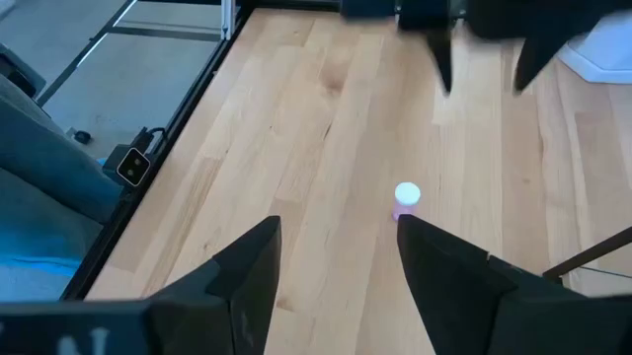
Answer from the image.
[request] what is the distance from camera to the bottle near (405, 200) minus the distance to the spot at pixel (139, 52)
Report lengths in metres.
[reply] approximately -1.73 m
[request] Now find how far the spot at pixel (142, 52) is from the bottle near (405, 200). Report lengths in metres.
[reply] approximately 2.26 m
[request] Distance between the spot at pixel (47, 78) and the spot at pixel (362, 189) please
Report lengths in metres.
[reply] approximately 2.51 m
